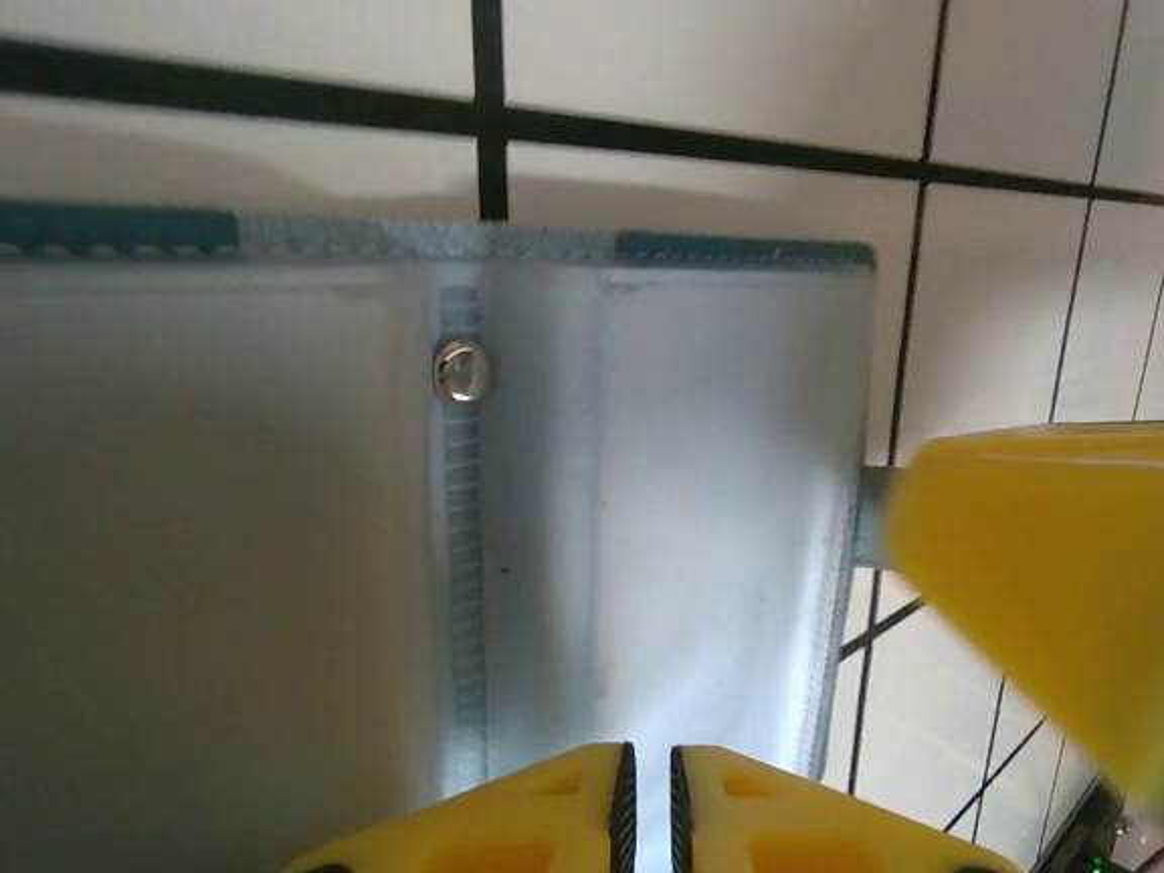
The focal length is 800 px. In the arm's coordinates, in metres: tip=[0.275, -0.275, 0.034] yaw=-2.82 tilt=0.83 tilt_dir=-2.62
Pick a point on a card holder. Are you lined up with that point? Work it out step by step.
Card holder: at (607, 506)
Where the gripper would land if it went straight down: (560, 724)
Gap right in the picture ≈ 0.009 m
Gap up in the picture ≈ 0.028 m
Picture right, in the arm's axes = (cos(yaw), sin(yaw)) = (cos(-2.82), sin(-2.82)) = (-0.949, -0.316)
Picture up, in the arm's axes = (-sin(yaw), cos(yaw)) = (0.316, -0.949)
Move = gap right × picture right + gap up × picture up = 0.009 × (-0.949, -0.316) + 0.028 × (0.316, -0.949) = (0.000, -0.029) m
Goal = tip + move = (0.275, -0.275) + (0.000, -0.029) = (0.275, -0.304) m
Distance to move = √(0.000² + (-0.029)²) = 0.029 m
Lined up (within 0.02 m)? 0.029 ≥ 0.02, so no
